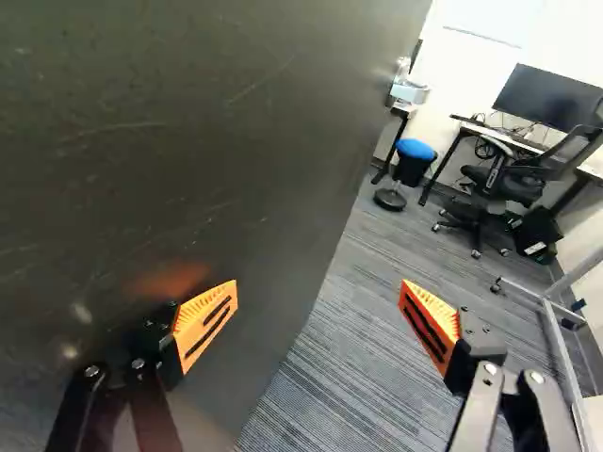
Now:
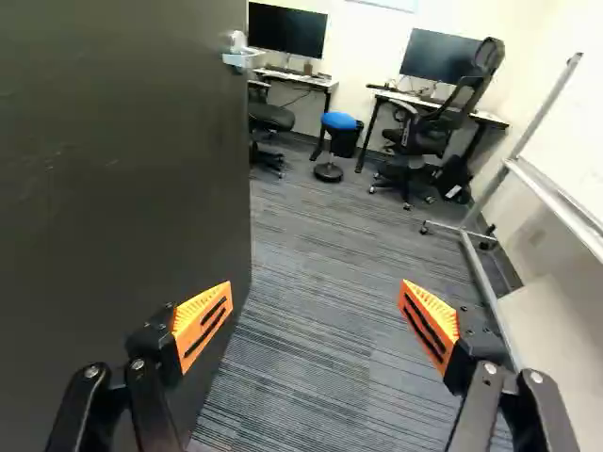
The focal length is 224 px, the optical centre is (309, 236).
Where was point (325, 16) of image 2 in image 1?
[420, 41]
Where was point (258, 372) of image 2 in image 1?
[288, 417]
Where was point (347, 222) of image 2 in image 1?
[404, 259]
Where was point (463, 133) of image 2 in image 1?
[559, 185]
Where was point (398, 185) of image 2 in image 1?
[466, 227]
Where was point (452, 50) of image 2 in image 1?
[564, 93]
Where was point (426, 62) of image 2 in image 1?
[528, 101]
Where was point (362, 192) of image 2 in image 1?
[424, 228]
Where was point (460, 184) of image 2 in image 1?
[545, 241]
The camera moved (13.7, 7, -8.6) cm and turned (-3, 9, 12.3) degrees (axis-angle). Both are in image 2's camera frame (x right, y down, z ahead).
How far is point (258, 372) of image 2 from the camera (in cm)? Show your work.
Same point in image 1: (288, 417)
Lens distortion: small
Corrected for the turn = (288, 417) rotated by (3, -9, -12.3) degrees = (291, 405)
Parallax in x = 291 - 258 = 33 px
Pixels from centre = 291 - 309 = -18 px
Depth = (focal length · move right - pixels from centre · move ahead) / parallax = (224 · 13.7 - (-18) · (-8.6)) / 33 = (3068.8 - 154.8) / 33 = 2914 / 33 = 88.3 cm
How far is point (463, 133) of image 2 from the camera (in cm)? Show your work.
Same point in image 1: (559, 185)
Lens distortion: too large to triangulate
Depth by eye ≈ 243.3 cm
